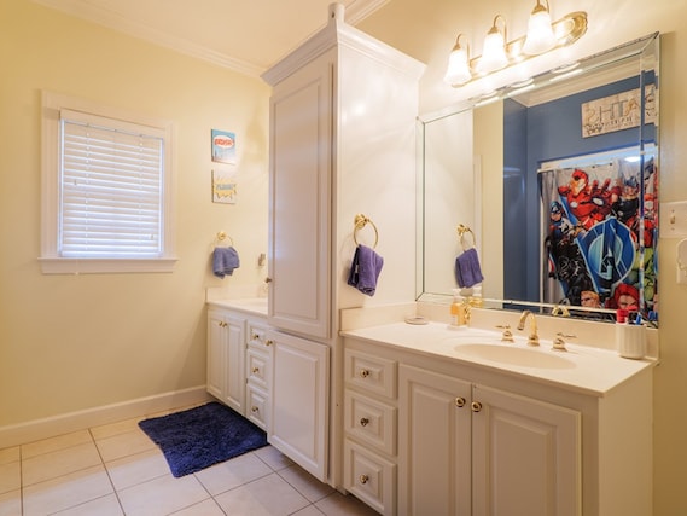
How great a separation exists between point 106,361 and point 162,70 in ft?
7.07

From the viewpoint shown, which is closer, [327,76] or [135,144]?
[327,76]

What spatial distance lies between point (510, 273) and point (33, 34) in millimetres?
3152

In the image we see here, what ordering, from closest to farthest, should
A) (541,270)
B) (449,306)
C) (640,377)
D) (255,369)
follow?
1. (640,377)
2. (541,270)
3. (449,306)
4. (255,369)

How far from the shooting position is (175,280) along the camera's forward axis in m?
2.97

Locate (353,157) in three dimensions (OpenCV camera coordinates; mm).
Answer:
(48, -487, 1883)

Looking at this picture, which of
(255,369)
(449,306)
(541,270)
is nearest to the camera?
(541,270)

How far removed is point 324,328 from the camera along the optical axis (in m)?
1.87

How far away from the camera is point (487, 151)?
1985mm

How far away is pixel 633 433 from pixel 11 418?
3.21m

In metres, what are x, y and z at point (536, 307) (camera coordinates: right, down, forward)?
(0.87, 0.22, 1.74)

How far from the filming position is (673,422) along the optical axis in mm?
1339

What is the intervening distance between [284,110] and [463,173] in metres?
1.03

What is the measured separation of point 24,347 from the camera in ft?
7.95

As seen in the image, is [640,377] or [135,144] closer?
[640,377]

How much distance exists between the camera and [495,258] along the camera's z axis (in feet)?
6.34

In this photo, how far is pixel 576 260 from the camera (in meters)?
1.63

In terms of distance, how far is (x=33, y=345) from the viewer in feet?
8.04

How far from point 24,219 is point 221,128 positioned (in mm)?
1494

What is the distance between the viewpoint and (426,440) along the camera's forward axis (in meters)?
1.47

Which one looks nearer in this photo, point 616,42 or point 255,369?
point 616,42

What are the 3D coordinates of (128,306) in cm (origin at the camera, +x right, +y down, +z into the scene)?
(-154, 35, 279)

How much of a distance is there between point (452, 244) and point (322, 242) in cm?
72
